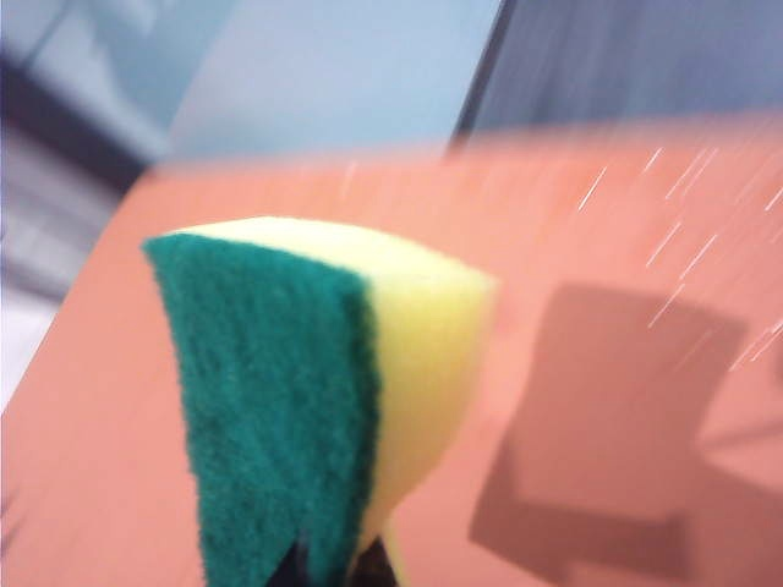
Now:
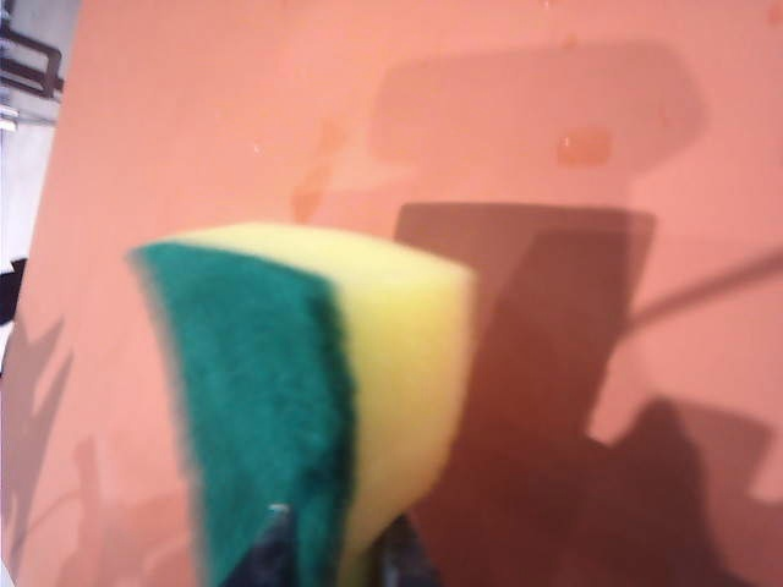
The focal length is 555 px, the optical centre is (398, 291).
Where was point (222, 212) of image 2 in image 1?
[181, 456]
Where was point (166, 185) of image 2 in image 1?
[137, 426]
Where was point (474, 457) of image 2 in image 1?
out of view
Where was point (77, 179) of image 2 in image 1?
[50, 401]
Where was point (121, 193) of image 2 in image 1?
[93, 423]
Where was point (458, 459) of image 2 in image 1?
out of view
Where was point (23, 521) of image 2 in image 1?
out of view
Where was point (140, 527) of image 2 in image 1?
out of view
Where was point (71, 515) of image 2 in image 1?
out of view
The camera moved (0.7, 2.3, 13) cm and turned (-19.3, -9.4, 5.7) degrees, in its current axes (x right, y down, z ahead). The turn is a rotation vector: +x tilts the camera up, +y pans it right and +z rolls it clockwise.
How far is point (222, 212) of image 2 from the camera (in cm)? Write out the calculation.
Match in image 1: (181, 456)
Lens distortion: small
Without the rotation = (181, 456) rotated by (19.3, 9.4, -5.7) degrees = (295, 276)
Parallax in x = 295 − 222 = 73 px
Pixels from centre = 295 − 398 = -103 px
Depth = (focal length × move right − pixels from centre × move ahead) / parallax = (555 × 0.7 − (-103) × 13) / 73 = (388.5 − (-1339)) / 73 = 1727.5 / 73 = 23.7 cm
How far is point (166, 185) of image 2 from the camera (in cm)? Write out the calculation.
Match in image 1: (137, 426)
Lens distortion: small
Without the rotation = (137, 426) rotated by (19.3, 9.4, -5.7) degrees = (252, 253)
Parallax in x = 252 − 166 = 86 px
Pixels from centre = 252 − 398 = -146 px
Depth = (focal length × move right − pixels from centre × move ahead) / parallax = (555 × 0.7 − (-146) × 13) / 86 = (388.5 − (-1898)) / 86 = 2286.5 / 86 = 26.6 cm
